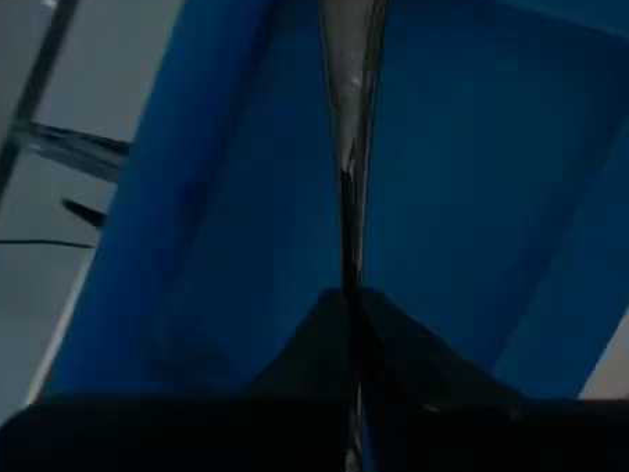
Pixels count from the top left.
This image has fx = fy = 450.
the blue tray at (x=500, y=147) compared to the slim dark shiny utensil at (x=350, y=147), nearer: The slim dark shiny utensil
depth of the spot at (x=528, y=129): 20 cm
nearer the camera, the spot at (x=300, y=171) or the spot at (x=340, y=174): The spot at (x=340, y=174)
